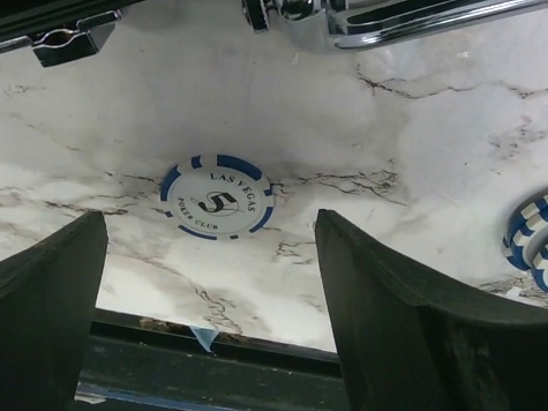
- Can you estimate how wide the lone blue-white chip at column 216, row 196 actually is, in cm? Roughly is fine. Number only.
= 4
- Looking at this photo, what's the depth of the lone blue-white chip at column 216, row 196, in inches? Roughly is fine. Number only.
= 6
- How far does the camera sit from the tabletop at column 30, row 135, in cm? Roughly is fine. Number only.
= 15
